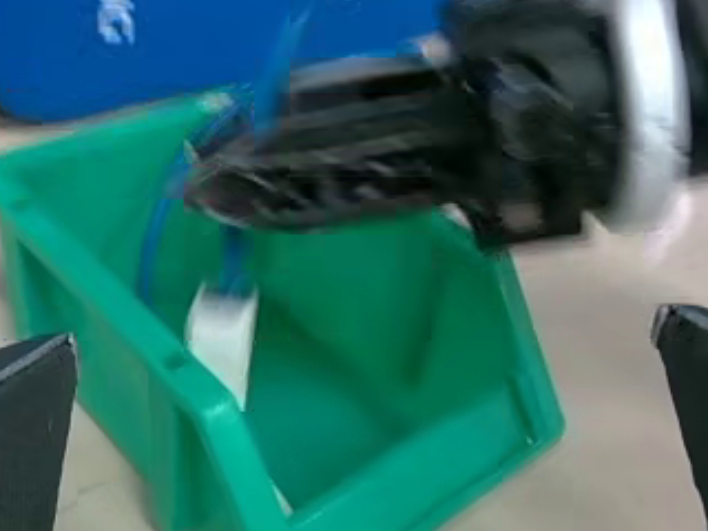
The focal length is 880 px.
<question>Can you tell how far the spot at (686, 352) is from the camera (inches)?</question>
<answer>Maybe 3.9 inches.</answer>
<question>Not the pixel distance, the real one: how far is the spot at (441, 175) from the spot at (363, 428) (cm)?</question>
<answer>Somewhere around 11.8 centimeters.</answer>
